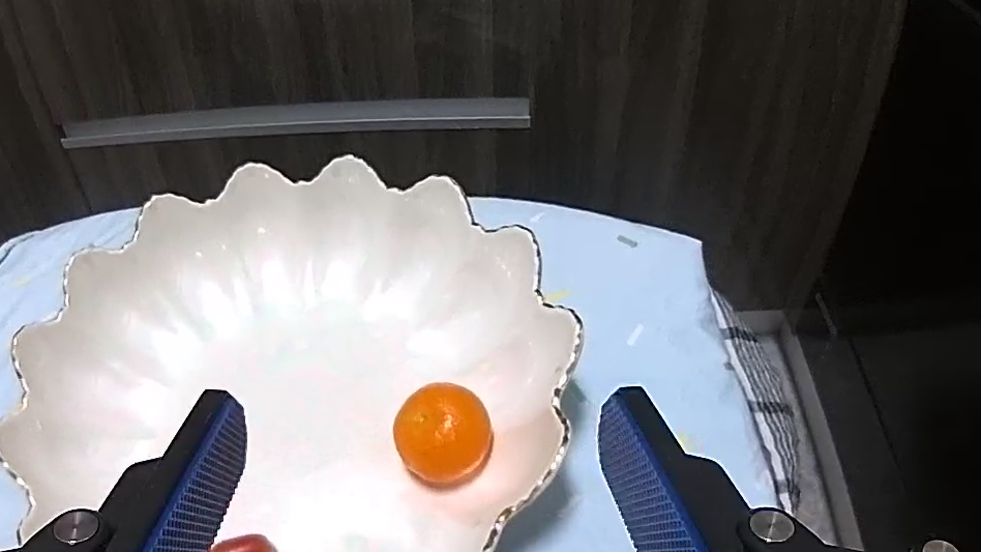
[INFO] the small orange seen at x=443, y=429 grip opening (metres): 0.04
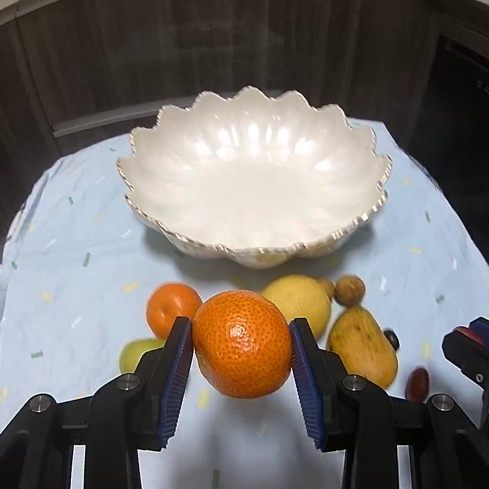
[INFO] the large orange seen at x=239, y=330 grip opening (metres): 0.04
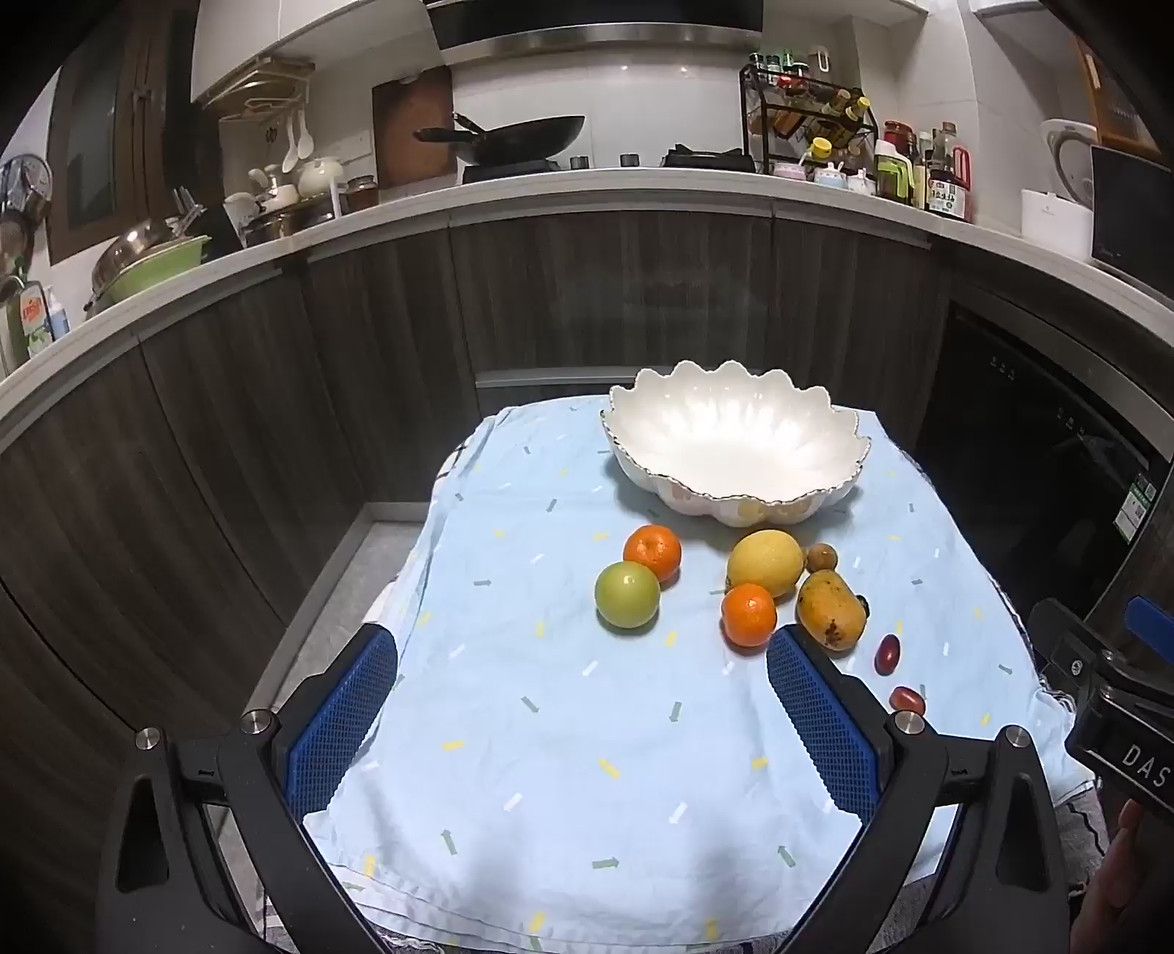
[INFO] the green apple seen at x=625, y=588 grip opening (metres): 0.05
